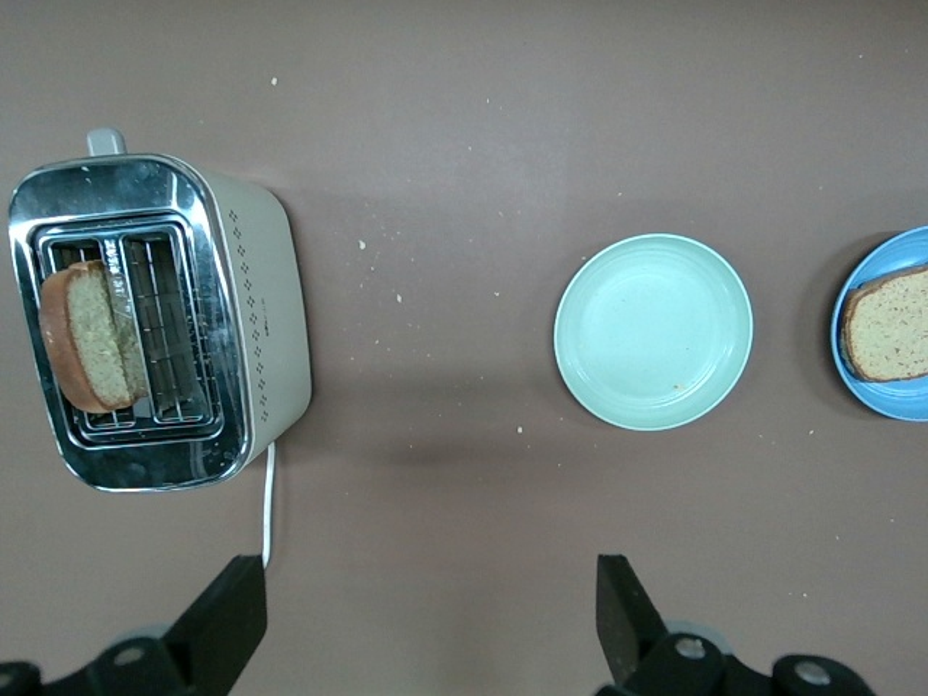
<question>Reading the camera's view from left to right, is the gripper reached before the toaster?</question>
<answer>no</answer>
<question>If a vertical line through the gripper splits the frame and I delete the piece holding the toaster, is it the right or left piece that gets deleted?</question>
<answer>left</answer>
